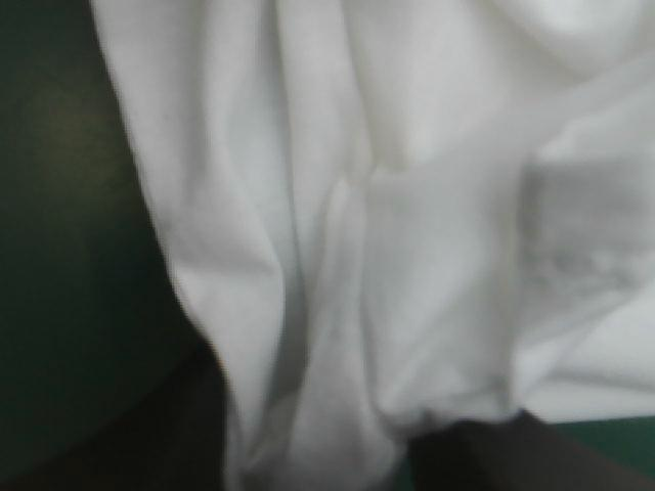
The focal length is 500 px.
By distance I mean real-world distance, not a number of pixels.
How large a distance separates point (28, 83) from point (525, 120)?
0.094 meters

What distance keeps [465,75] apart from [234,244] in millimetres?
57

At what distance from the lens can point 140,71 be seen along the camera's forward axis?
0.314 ft

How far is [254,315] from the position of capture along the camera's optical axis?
0.331 feet

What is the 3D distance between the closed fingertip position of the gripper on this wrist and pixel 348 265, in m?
0.030

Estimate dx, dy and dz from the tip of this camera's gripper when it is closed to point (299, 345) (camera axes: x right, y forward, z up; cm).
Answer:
(-0.6, -1.7, 0.6)

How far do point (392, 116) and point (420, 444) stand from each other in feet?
0.203

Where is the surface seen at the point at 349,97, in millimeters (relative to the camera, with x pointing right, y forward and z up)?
(5, 100, 24)

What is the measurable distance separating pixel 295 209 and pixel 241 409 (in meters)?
0.041

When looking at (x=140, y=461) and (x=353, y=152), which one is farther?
(x=353, y=152)

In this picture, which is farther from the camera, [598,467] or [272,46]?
[272,46]

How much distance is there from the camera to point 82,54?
0.297ft

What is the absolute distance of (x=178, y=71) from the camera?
9.7 centimetres

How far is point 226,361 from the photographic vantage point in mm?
98

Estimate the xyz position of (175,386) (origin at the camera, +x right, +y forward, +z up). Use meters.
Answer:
(-0.025, 0.086, -0.028)

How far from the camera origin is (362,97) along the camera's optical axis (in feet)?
0.326

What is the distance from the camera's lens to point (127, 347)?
0.363ft

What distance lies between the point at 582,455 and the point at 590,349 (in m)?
0.052

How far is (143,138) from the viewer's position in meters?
0.097

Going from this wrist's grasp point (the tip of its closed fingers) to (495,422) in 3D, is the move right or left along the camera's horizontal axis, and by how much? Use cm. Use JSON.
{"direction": "right", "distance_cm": 2.4}

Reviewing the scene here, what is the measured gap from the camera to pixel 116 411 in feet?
0.382

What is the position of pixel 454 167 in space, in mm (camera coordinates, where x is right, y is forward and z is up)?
(26, 101, 11)

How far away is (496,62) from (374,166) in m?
0.032

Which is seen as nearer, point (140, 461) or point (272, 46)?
point (140, 461)
